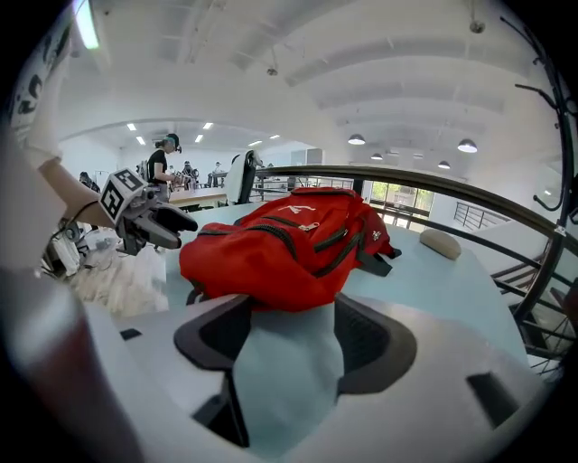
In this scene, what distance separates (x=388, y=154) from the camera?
506.5 cm

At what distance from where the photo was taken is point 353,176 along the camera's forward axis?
78.0cm

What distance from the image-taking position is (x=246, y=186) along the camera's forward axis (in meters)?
1.134

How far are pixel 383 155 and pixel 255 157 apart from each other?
22.602 ft

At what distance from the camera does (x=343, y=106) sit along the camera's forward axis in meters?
3.505

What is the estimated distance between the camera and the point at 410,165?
4623mm

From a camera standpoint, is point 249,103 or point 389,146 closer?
point 249,103

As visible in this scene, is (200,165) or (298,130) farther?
(200,165)

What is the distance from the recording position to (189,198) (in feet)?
3.825

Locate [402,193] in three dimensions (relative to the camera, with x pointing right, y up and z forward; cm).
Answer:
(596.0, 183.7, 601.4)

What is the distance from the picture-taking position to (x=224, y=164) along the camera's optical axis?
6.609 meters

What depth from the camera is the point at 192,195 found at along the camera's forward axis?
4.319ft

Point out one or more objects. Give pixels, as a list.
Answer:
- backpack (298, 245)

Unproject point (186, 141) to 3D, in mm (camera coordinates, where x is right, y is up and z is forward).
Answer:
(-5101, 4224, 4997)

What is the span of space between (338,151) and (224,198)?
633.0 centimetres

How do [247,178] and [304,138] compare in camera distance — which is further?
[304,138]

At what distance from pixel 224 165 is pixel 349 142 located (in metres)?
6.251

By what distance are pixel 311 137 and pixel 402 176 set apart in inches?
195.71
